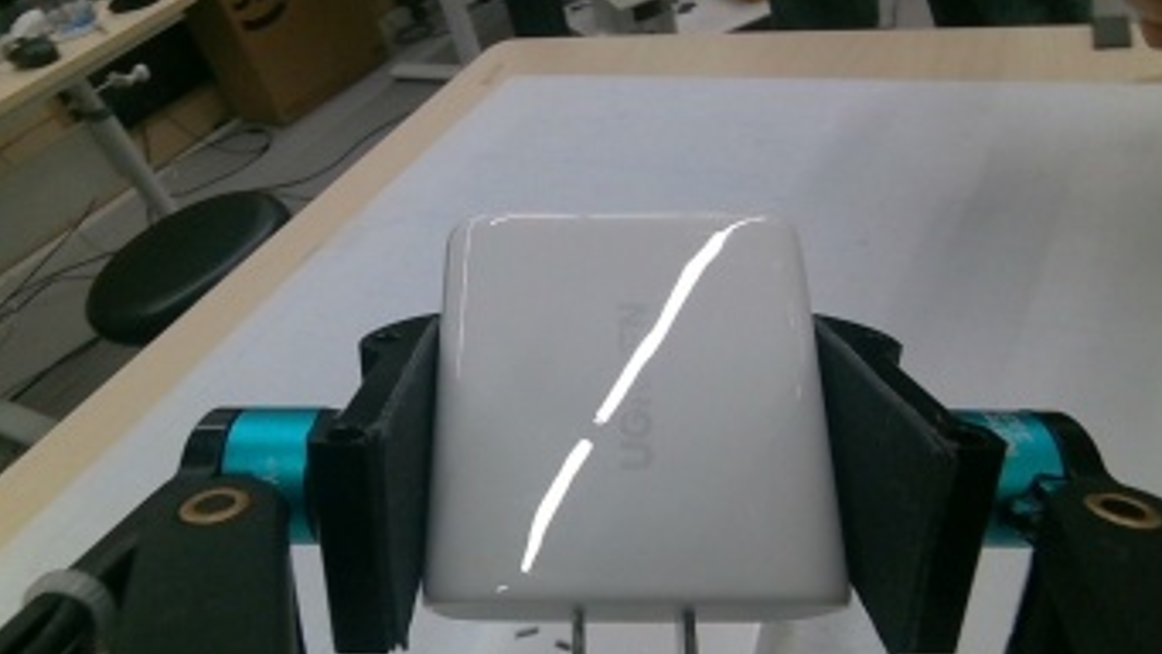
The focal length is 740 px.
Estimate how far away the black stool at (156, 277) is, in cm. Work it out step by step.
True size ≈ 30.0 cm
Opposite edges: (95, 331), (254, 191)
Size in pixels = sqrt((254 - 95)^2 + (331 - 191)^2) = 212 px
Depth = focal length * true size / size in pixels = 740 * 30.0 / 212 = 104.7 cm
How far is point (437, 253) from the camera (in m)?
0.462
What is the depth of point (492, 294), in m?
0.101
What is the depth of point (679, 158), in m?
0.473
